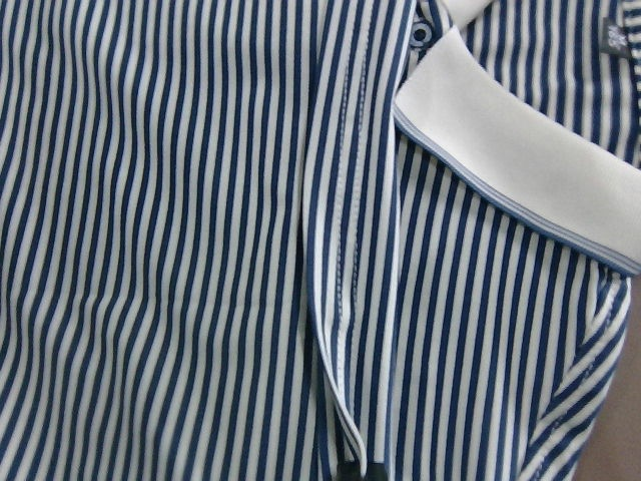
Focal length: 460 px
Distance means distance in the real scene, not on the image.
<question>Report the point-to-point distance between pixel x=471, y=176 and pixel x=207, y=415. Tell me briefly.</question>
<answer>About 13.4 cm, straight-line.</answer>
<question>How far is pixel x=471, y=176 from me, looking through this camera? Tell me briefly.</question>
<answer>Maybe 17.7 cm.</answer>
<question>Camera distance of pixel x=606, y=184? Tell me briefly.</question>
<answer>About 17.2 cm.</answer>
<question>Tell me the distance from the camera to pixel x=166, y=418. Tell me briefly.</question>
<answer>It's about 17.1 cm away.</answer>
<question>Does pixel x=322, y=313 fall at a range of less than 12 cm from the camera? Reply YES or NO.</question>
<answer>NO.</answer>
